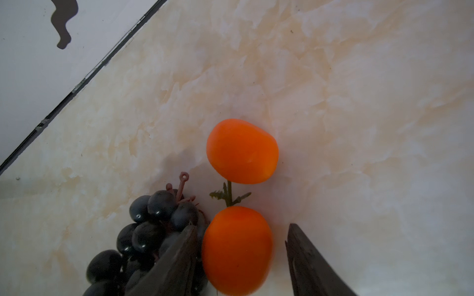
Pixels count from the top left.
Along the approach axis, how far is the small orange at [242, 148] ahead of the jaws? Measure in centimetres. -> 1.1 centimeters
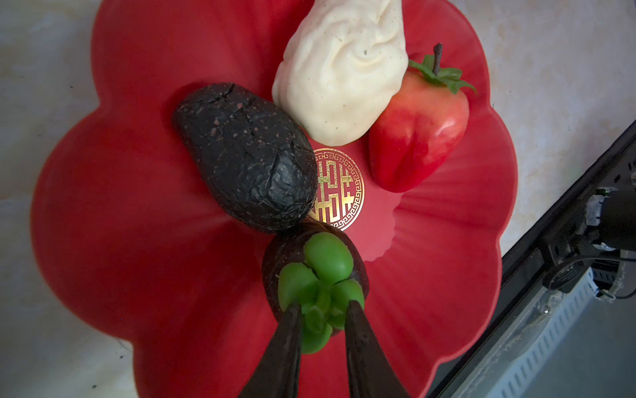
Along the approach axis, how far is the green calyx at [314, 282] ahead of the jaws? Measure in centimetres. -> 0.8 centimeters
